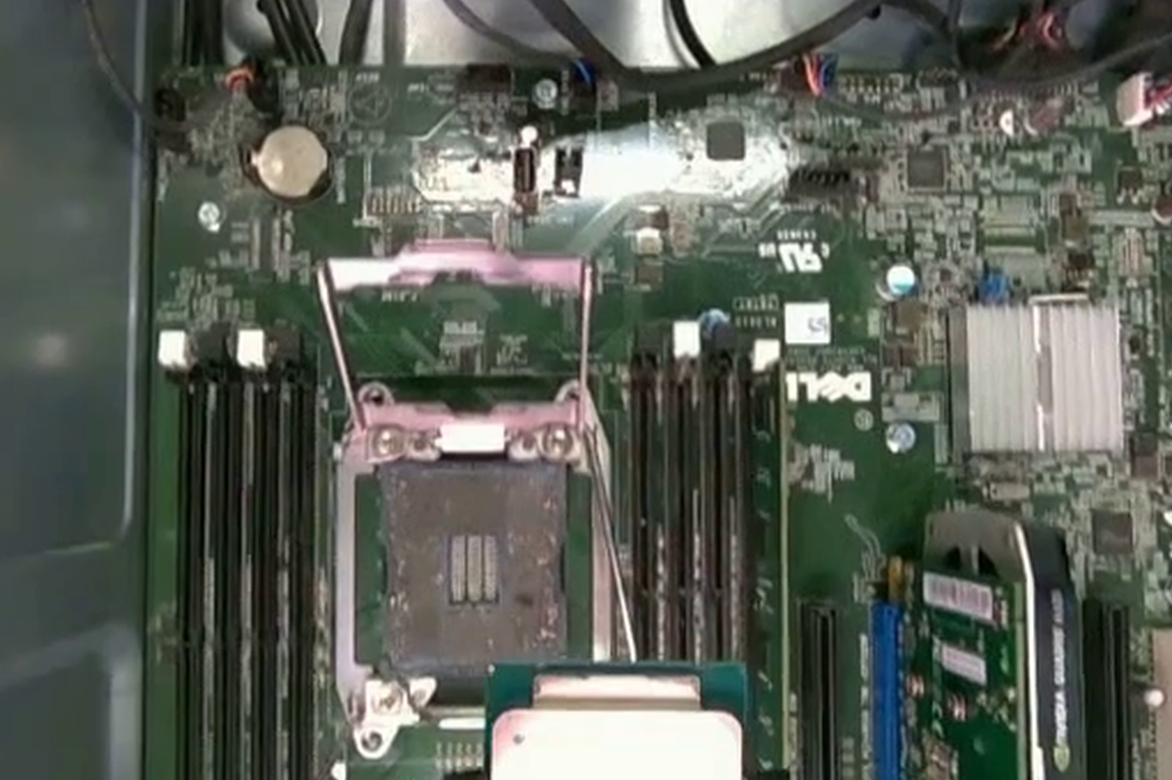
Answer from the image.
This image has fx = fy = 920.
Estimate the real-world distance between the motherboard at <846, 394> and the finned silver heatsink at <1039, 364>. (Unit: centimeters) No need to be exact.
About 5 cm.

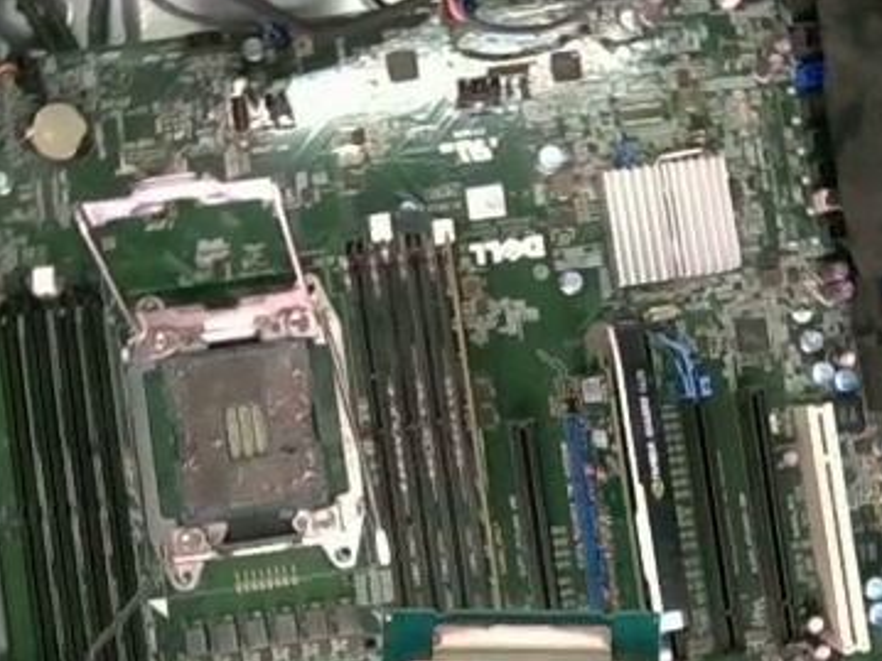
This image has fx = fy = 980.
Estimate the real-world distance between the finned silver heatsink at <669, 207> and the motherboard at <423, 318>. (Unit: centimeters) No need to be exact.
About 9 cm.

